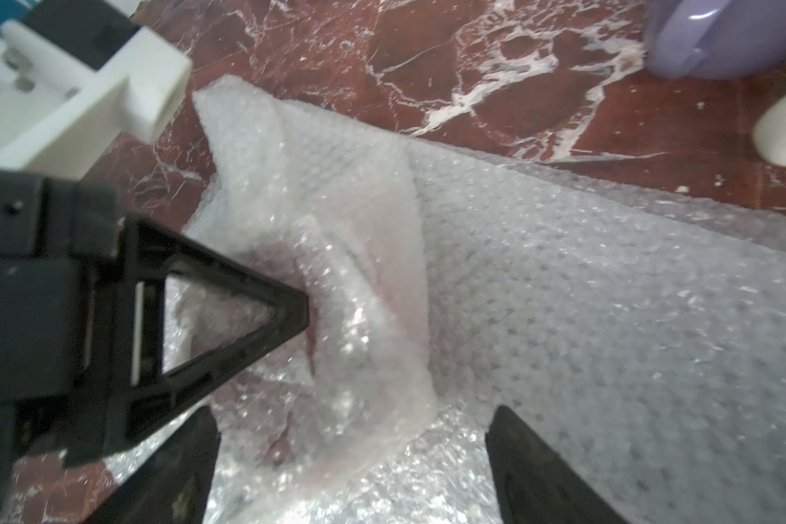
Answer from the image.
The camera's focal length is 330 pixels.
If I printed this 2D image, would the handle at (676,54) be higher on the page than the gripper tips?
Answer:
Yes.
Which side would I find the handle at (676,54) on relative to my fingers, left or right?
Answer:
Right.
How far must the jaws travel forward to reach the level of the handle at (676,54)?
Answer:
0.108 metres.
